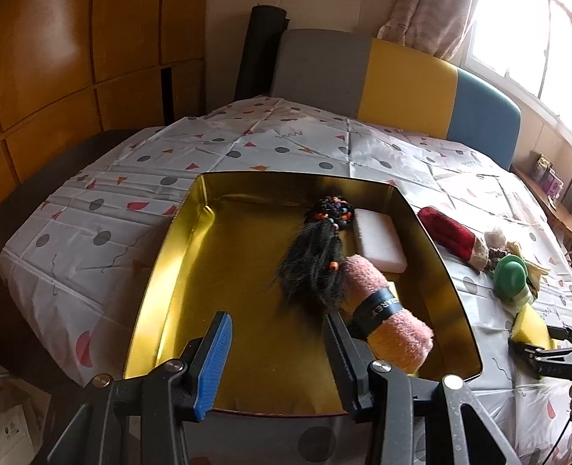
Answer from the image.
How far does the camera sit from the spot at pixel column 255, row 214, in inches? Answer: Approx. 13.0 in
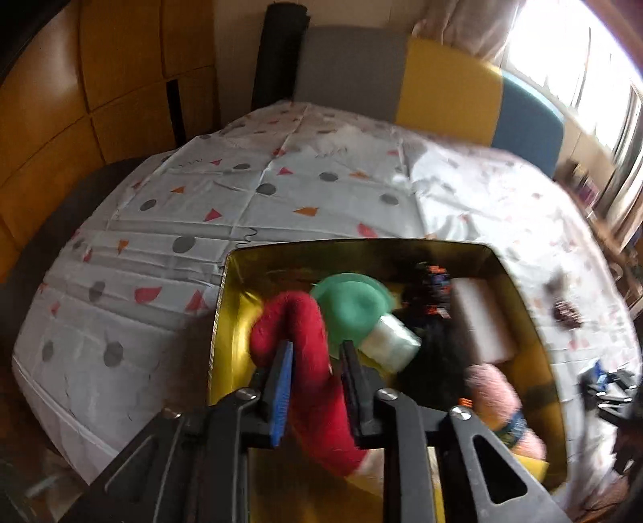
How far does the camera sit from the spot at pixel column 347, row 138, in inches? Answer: Approx. 17.3 in
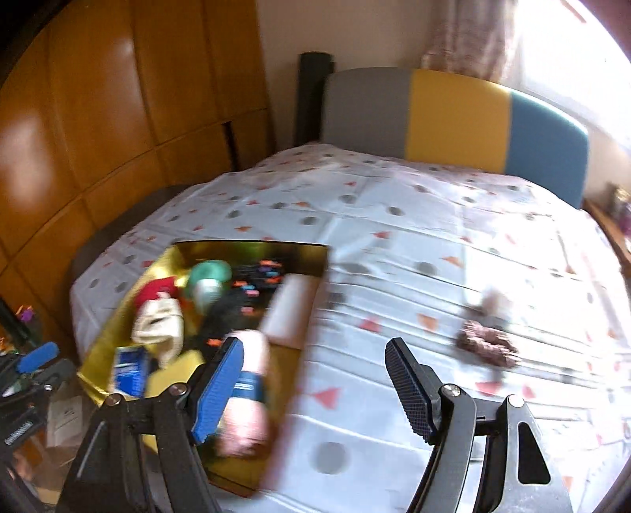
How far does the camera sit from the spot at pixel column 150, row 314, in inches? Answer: Approx. 9.0 in
